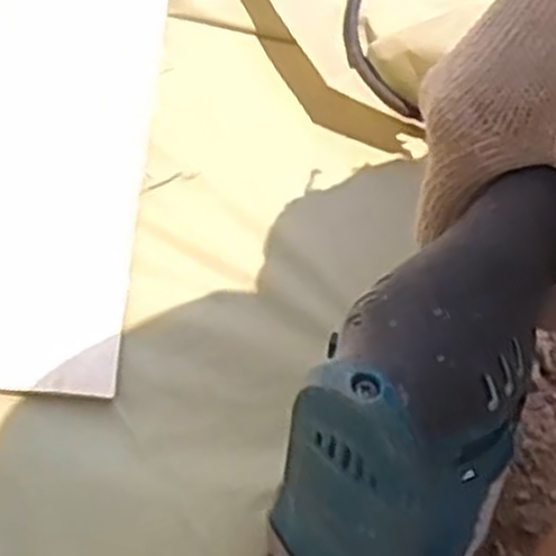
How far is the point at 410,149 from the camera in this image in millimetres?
503

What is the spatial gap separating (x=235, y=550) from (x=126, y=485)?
5.9cm

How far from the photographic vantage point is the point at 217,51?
51.0 centimetres

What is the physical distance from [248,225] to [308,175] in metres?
0.044

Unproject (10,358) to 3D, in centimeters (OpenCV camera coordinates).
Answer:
(-13.4, 4.0, 45.3)

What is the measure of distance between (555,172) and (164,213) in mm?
241

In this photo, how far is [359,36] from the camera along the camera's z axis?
51.2cm

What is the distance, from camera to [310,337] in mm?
471

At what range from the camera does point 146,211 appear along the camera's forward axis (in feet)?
1.571

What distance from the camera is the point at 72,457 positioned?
0.443 meters

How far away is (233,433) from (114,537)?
0.073 meters

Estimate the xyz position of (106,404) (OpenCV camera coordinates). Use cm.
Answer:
(-8.5, 6.1, 45.1)

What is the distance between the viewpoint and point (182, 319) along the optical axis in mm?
467

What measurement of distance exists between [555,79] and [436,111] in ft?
0.133

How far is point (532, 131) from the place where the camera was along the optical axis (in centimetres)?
28.7

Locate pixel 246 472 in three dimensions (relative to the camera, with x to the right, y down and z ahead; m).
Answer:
(-0.016, 0.092, 0.448)

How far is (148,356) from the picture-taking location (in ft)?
1.511
